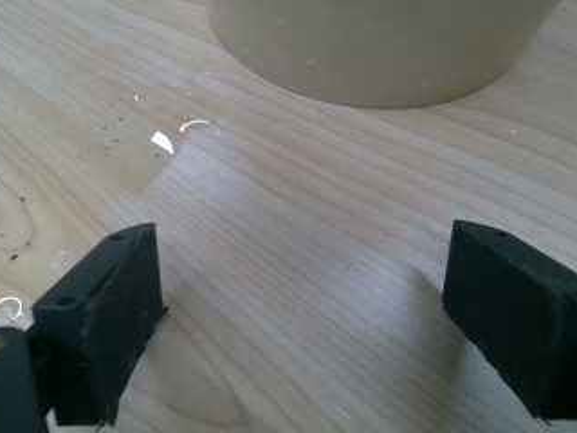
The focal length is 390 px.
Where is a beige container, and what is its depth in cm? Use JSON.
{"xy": [361, 53], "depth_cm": 11.8}
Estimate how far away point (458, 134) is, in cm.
13.2
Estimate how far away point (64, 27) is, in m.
0.16
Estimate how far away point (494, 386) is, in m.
0.09
